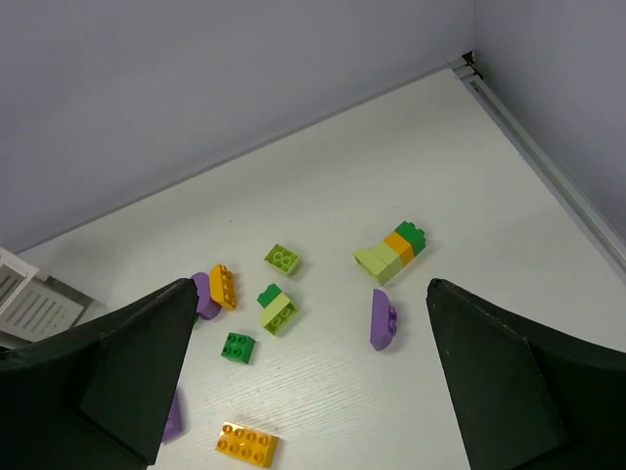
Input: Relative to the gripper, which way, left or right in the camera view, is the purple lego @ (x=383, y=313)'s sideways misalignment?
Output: right
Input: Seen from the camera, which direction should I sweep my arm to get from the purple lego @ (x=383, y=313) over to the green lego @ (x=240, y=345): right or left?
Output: left
